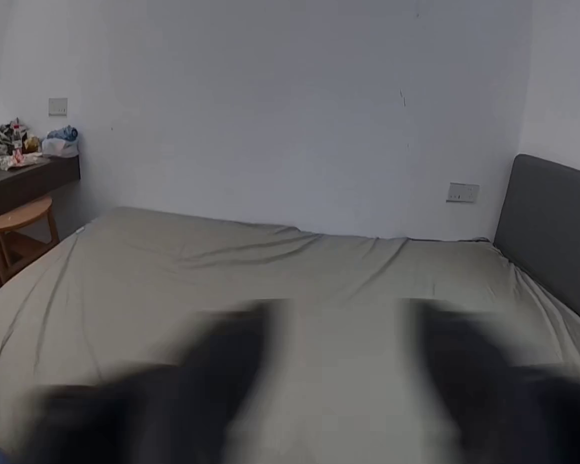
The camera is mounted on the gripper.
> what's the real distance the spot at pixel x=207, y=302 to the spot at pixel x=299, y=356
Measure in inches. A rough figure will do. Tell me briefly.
Just about 13 inches.
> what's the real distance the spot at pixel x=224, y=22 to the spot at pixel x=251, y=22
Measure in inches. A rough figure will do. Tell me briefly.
Just about 4 inches.
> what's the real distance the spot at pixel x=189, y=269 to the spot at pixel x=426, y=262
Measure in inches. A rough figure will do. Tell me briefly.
Just about 37 inches.
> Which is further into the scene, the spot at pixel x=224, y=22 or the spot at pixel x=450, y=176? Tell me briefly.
It's the spot at pixel x=450, y=176.
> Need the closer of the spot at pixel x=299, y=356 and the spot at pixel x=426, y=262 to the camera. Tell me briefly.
The closer one is the spot at pixel x=299, y=356.
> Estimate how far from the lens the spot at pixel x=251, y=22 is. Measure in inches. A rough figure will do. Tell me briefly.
About 36 inches.
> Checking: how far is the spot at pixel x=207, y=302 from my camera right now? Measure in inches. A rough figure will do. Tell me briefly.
That's 33 inches.
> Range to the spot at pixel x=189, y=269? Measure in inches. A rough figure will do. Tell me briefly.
Its depth is about 39 inches.
